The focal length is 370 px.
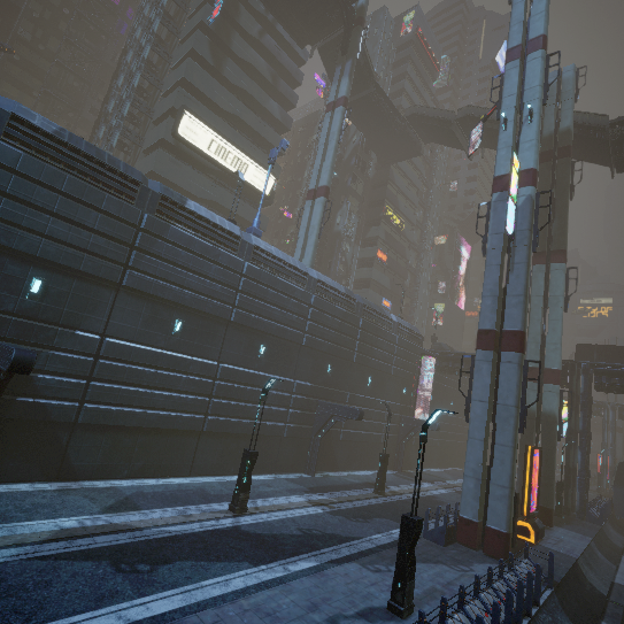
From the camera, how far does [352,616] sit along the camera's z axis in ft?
31.6

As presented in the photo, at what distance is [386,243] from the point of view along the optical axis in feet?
167

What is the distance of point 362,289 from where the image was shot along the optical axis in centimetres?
4837

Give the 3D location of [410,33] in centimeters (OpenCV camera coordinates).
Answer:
(1536, -4299, 5655)

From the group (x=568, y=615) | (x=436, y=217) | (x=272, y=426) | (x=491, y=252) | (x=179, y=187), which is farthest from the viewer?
(x=436, y=217)

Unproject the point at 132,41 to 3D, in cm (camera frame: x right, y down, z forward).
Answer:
(-1826, -2757, 3761)

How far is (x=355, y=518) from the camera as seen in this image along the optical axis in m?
17.6

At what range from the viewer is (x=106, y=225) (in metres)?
15.9

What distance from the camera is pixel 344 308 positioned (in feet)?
95.1

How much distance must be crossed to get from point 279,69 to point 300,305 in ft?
98.7

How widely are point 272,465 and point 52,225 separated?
17473 mm

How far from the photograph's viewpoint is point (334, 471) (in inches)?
1090

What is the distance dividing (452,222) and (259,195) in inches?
1961

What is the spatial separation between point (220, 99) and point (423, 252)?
39.6 metres

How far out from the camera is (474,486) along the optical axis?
1714cm

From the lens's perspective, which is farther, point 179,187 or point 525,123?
point 179,187

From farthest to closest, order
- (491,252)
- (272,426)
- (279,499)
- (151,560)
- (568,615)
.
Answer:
(272,426), (491,252), (279,499), (568,615), (151,560)

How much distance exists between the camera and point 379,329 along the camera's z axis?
31.8 meters

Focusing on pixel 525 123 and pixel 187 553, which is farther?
pixel 525 123

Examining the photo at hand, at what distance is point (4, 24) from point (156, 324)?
182 feet

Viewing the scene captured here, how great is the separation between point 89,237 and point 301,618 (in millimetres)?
15387

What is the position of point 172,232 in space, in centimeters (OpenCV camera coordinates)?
(-681, -389, 1812)
